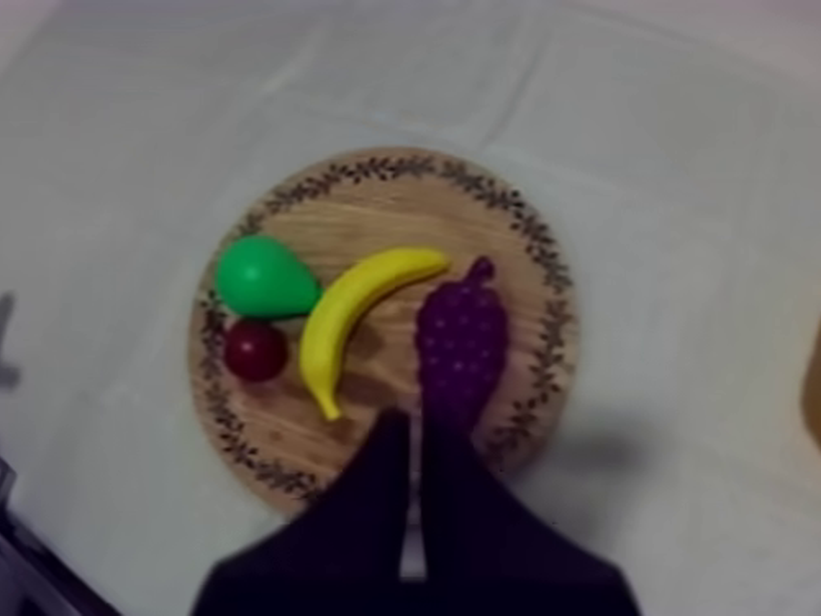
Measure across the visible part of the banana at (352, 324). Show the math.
Physical span ≈ 12.5 cm
Edges: (308, 385), (408, 247)
Span in pixels = √((408 − 308)² + (385 − 247)²) = 170 px
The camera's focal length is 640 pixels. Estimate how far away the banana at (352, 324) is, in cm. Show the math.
Distance = focal length × physical span ÷ span in pixels = 640 × 12.5 ÷ 170 = 47.1 cm
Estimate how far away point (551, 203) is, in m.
0.50
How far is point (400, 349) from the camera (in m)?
0.47
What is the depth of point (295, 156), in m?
0.55
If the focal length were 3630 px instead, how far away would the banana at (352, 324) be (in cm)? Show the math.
Distance = focal length × physical span ÷ span in pixels = 3630 × 12.5 ÷ 170 = 266.9 cm
